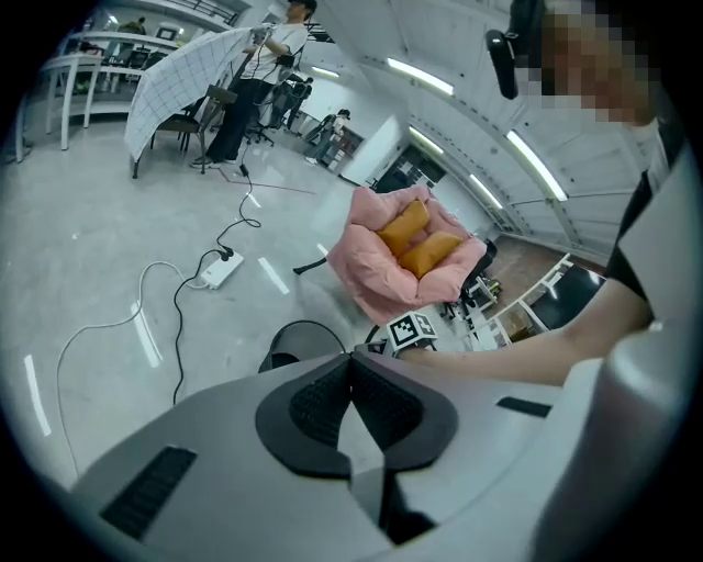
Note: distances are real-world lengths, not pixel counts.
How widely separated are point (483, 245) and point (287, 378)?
1.22m

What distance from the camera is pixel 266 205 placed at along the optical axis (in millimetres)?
1222

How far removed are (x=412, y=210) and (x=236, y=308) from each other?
1.02 meters

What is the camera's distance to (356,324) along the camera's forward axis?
99.6 cm

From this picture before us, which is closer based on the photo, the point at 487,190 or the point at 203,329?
the point at 203,329

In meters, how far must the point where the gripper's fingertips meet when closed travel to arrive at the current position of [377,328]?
0.69

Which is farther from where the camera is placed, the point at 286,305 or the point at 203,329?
the point at 286,305

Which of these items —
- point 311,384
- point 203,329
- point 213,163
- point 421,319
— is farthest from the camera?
point 213,163

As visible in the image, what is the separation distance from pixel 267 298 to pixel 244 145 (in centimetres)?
266.5

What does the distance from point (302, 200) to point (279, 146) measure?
2.69 metres

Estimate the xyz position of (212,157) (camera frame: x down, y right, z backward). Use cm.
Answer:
(-104.9, -121.7, -102.7)

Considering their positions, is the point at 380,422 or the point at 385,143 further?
the point at 385,143

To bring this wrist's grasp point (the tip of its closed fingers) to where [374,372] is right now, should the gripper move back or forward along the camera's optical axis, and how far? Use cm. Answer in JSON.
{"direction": "back", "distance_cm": 2.8}

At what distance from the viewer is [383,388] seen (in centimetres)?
7.4

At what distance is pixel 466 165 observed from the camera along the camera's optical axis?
3583mm

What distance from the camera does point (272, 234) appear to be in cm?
105.2

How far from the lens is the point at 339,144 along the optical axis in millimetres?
3771

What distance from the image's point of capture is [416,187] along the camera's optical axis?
3.194 feet

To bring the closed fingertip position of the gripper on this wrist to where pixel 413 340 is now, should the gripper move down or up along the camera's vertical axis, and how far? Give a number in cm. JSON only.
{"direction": "down", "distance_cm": 8.1}

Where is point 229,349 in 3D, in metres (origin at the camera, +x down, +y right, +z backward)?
(0.267, -0.428, -0.483)

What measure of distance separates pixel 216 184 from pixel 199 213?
446 mm

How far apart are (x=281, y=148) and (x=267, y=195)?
9.240 feet

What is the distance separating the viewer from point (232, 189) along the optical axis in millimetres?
1070

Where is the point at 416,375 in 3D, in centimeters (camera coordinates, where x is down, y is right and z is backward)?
(5.1, 3.4, -7.2)

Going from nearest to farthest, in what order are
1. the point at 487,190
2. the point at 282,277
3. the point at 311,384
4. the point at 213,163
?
the point at 311,384
the point at 282,277
the point at 213,163
the point at 487,190

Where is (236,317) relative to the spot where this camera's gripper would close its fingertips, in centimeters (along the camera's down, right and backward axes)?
(11.9, -45.8, -46.6)

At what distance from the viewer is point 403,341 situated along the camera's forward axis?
0.32 metres
